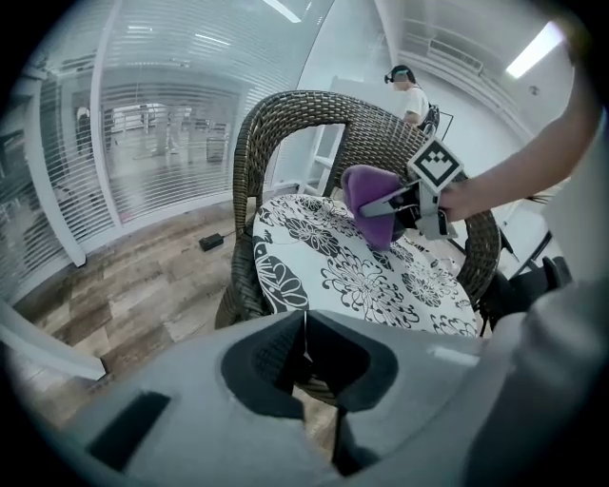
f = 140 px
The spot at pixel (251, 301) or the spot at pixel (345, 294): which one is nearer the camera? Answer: spot at pixel (251, 301)
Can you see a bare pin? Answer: No
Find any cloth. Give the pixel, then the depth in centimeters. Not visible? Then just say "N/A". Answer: (366, 184), 24.5cm
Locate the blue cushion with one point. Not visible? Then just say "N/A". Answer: N/A
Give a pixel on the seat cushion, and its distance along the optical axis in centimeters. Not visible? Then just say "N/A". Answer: (362, 277), 17.7cm
